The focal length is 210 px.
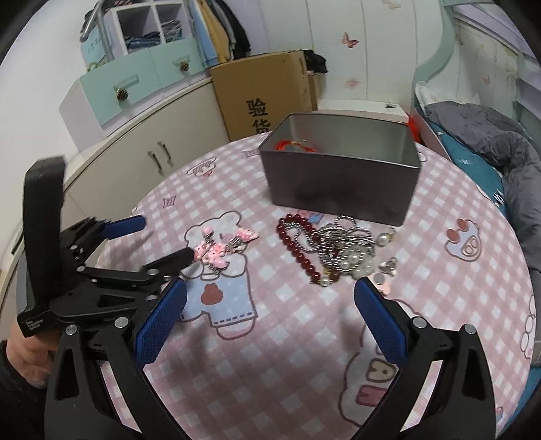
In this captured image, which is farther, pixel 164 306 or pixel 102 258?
pixel 102 258

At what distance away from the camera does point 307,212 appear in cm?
20.8

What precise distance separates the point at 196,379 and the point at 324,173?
7.62 inches

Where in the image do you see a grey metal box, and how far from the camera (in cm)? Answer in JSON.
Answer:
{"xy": [342, 169], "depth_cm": 15.7}

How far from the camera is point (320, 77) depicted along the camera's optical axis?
127.4cm

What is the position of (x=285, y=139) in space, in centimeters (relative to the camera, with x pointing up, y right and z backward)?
(9.4, 1.8, -22.9)

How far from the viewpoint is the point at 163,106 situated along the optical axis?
2.246 ft

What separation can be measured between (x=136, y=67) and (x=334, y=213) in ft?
3.15

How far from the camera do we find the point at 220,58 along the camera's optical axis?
0.92 meters

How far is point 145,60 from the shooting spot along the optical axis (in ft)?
1.92

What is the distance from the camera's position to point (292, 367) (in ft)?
0.38

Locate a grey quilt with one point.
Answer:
(490,135)

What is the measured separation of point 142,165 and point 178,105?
322 millimetres

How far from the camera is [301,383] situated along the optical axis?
0.346 feet

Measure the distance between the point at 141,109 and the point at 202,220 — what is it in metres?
0.81

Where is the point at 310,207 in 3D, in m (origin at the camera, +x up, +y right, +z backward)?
(0.012, 0.040, -0.204)

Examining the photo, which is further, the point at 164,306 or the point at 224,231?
the point at 224,231

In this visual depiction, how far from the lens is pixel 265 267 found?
0.17 metres

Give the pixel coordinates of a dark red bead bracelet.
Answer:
(295, 249)

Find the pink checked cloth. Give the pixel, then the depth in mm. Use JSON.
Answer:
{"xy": [287, 338], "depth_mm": 130}

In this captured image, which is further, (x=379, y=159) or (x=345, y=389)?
(x=379, y=159)
